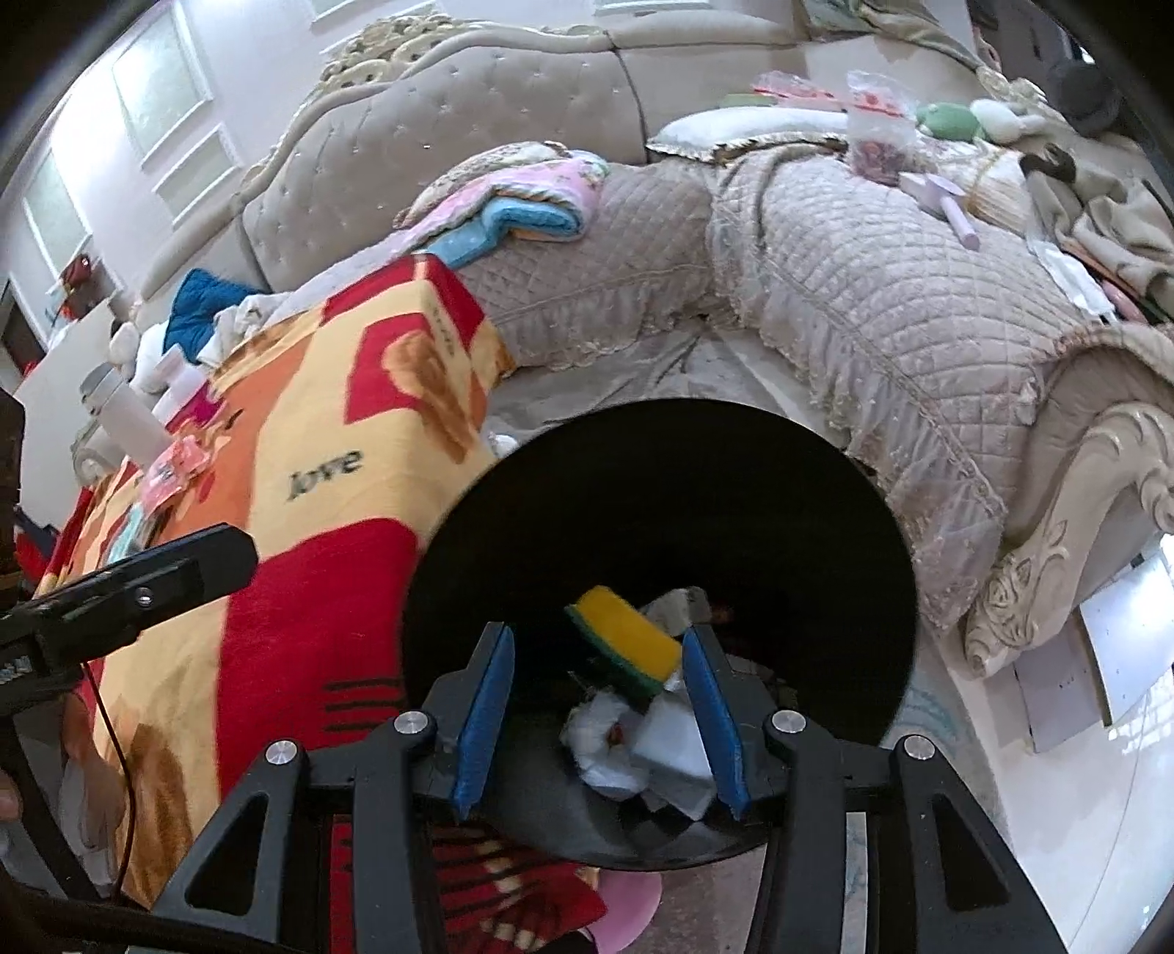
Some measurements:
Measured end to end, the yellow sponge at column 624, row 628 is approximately 65 mm.
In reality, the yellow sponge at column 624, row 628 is 29 mm wide.
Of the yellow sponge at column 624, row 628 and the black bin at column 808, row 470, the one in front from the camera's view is the black bin.
